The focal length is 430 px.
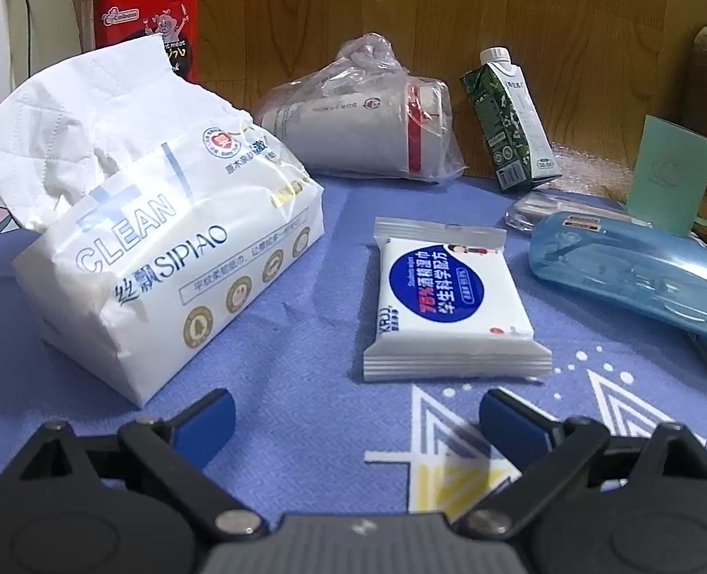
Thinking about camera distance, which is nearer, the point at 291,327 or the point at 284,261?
the point at 291,327

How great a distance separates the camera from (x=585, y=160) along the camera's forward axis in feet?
1.298

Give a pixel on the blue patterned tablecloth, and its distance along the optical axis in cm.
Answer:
(296, 452), 13.9 cm

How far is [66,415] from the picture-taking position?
0.458 feet

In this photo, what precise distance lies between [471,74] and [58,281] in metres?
0.369

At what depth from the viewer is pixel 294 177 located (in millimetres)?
218

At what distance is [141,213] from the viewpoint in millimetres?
152

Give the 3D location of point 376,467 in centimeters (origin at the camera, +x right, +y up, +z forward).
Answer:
(0.8, -6.1, 13.6)

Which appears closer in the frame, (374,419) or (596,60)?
(374,419)

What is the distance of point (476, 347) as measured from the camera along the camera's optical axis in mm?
169

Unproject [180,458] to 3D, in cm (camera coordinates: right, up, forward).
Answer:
(-3.5, -3.5, 7.7)

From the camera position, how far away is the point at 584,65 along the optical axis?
350 millimetres

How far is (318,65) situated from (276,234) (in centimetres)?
29.1

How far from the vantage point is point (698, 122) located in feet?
1.067

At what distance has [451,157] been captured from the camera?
32.6 centimetres

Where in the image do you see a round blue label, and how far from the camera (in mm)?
[453,299], 190 mm

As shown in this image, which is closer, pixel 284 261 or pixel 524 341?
pixel 524 341

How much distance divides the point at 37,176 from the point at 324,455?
15.4cm

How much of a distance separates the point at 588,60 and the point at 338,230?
328 millimetres
